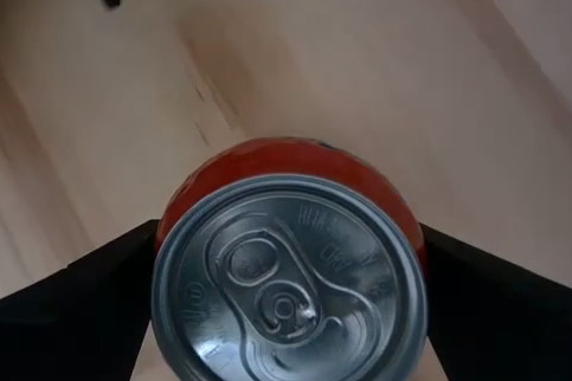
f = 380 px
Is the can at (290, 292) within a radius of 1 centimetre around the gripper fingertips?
No.

